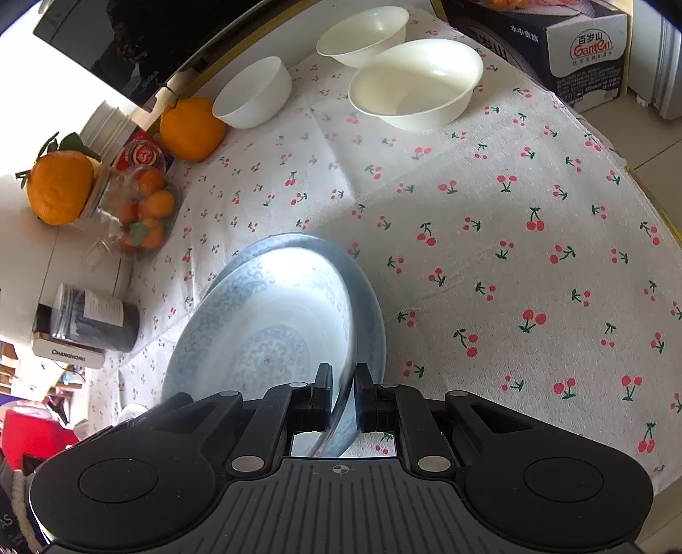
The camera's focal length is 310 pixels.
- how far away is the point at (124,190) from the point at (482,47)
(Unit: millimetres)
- About 454 millimeters.
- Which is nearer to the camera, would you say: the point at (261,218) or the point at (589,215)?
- The point at (589,215).
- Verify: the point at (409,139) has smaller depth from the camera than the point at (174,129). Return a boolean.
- True
